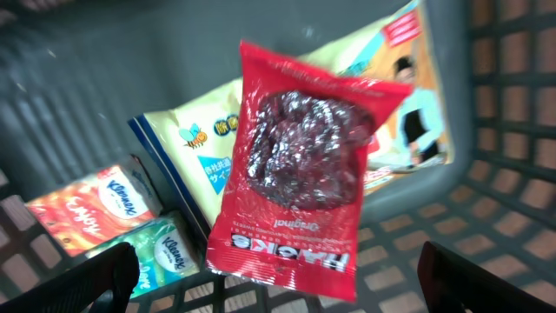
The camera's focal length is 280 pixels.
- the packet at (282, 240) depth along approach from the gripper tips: 8.2 cm
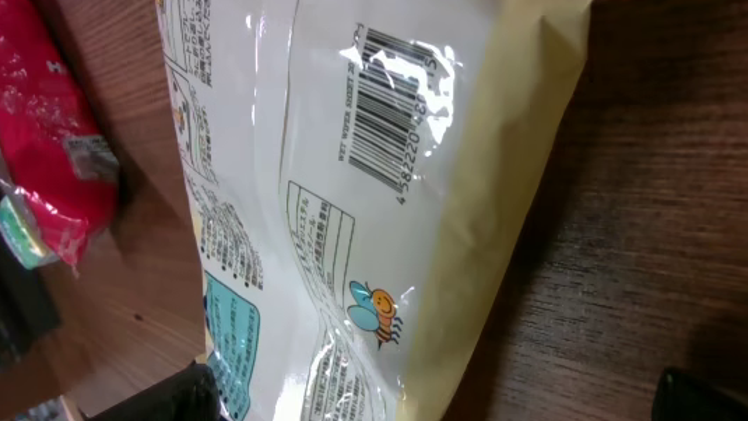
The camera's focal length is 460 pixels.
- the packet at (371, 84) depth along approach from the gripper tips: 1.1 cm
